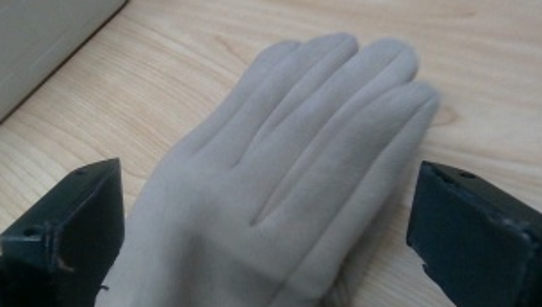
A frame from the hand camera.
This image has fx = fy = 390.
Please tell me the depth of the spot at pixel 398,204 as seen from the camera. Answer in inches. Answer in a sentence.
The z-distance from the camera to the spot at pixel 398,204 is 5.9in.

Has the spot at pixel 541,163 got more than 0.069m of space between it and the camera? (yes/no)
Yes

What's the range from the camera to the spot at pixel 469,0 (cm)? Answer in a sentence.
The camera is separated from the spot at pixel 469,0 by 21.0cm.

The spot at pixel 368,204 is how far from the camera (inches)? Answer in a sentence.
From the lens, the spot at pixel 368,204 is about 5.4in away.

